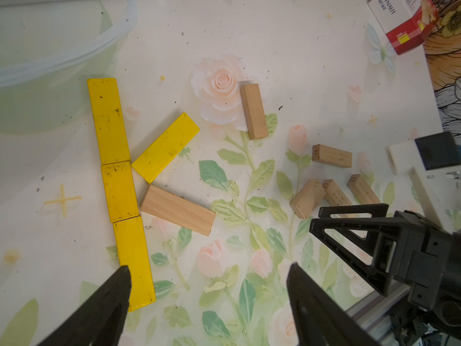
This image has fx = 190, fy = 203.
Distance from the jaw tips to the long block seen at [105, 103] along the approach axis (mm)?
159 mm
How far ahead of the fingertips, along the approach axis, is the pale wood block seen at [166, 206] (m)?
0.122 m
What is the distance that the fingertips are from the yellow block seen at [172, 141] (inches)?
6.7 in
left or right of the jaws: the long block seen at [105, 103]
left
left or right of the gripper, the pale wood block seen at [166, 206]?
left
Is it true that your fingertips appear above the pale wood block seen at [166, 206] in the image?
no
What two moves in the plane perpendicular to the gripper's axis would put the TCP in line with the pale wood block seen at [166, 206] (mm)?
52 mm left, 52 mm down
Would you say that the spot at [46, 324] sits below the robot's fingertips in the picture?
yes
